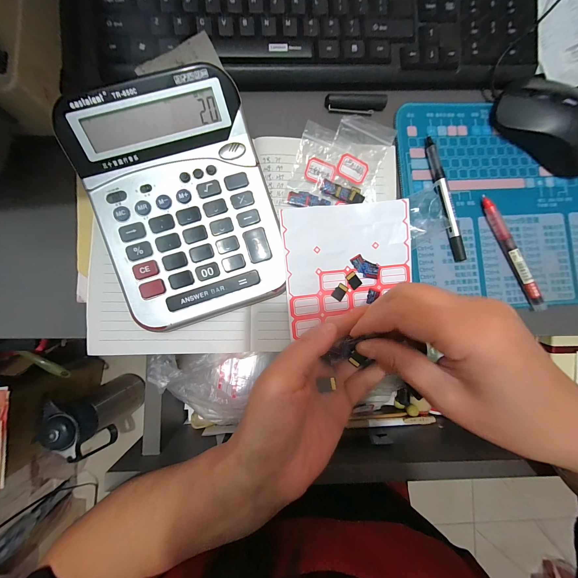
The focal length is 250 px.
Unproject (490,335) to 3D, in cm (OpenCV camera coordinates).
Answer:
(9.8, 2.3, 12.3)

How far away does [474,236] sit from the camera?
0.246 meters

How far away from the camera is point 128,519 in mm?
195

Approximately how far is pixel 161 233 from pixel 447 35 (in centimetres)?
32.2

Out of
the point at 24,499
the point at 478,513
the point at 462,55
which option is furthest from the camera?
the point at 478,513

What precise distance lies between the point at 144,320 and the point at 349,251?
185 mm

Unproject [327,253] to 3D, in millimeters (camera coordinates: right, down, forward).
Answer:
(34, -32, 226)

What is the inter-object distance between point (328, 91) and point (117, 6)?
0.194 meters

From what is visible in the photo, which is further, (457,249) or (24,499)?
(24,499)

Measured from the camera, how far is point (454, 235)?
238mm

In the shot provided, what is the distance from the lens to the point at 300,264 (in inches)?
8.63

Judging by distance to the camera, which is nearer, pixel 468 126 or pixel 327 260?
pixel 327 260

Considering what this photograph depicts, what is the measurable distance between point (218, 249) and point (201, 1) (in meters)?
0.220

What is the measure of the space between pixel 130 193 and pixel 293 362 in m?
0.183

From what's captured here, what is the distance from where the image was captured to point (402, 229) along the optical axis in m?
0.230

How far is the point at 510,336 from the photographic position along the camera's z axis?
0.402ft

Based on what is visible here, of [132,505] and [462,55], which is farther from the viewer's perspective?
[462,55]

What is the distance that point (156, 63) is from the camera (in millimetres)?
219

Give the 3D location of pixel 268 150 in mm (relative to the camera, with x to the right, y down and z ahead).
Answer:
(-20, -130, 237)

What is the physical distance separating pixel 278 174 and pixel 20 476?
1.130 metres

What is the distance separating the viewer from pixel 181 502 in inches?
6.75

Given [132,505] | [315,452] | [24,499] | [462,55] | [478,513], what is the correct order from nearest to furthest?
[315,452] < [132,505] < [462,55] < [24,499] < [478,513]

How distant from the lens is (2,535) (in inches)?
26.84
